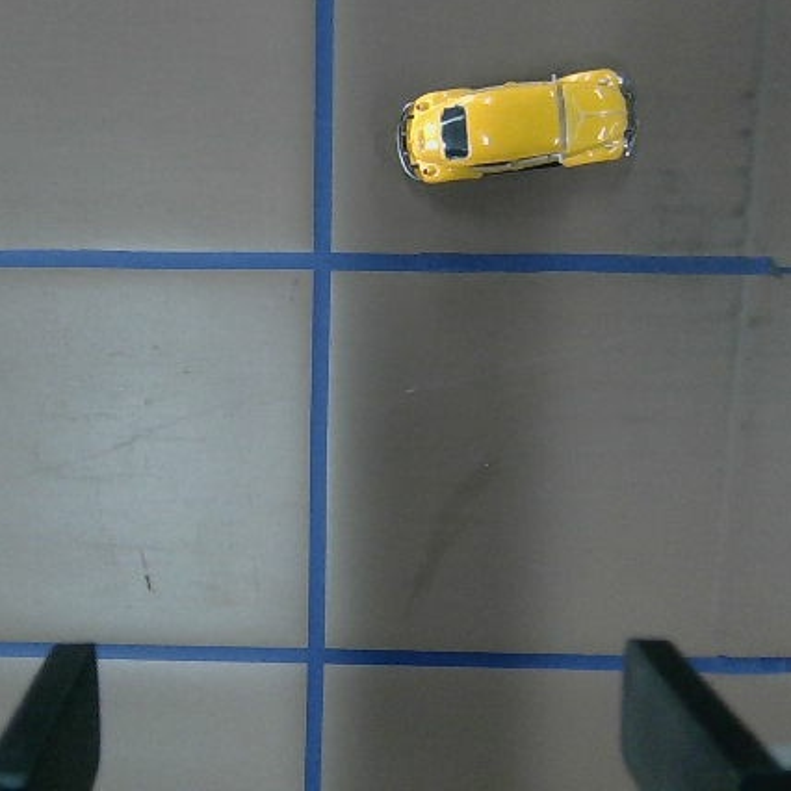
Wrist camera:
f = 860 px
> How far apart are the fingertips and the car? Use cm. Round it.
34
